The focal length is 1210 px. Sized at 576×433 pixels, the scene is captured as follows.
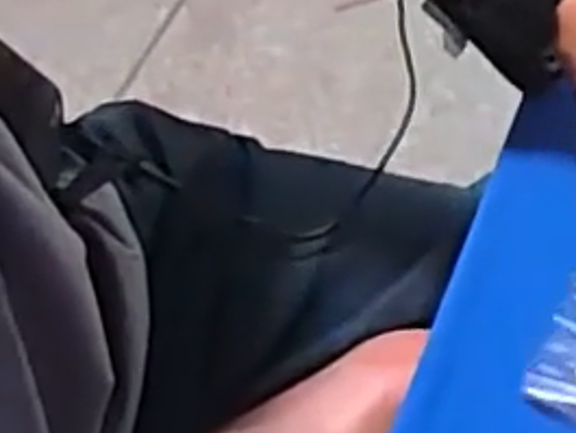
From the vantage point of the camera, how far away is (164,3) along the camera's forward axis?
4.688 feet

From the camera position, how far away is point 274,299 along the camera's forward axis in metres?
0.656

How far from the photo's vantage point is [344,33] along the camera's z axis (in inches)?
53.24

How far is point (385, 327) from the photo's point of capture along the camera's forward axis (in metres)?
0.676

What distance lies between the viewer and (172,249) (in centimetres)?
62.7

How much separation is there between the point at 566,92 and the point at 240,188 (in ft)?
0.705

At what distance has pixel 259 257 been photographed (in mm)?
653

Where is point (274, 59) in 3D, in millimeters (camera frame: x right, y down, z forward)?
(-13, -173, 1349)

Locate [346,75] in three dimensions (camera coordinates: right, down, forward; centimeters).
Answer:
(6.4, -15.2, 130.3)

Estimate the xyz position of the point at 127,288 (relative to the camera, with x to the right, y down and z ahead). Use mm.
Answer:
(-71, 32, 561)

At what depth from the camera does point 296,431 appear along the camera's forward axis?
2.076 feet

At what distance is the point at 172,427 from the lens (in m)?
0.618

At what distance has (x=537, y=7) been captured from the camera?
436mm
